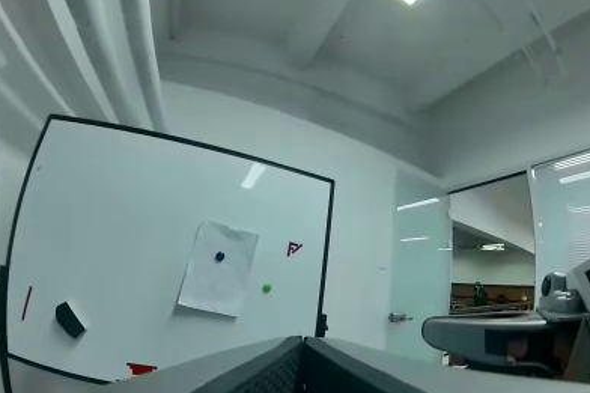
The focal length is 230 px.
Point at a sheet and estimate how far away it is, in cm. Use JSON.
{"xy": [218, 267], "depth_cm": 74.5}
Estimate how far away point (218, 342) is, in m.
0.711
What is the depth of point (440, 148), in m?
2.500
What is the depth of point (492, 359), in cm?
12.6
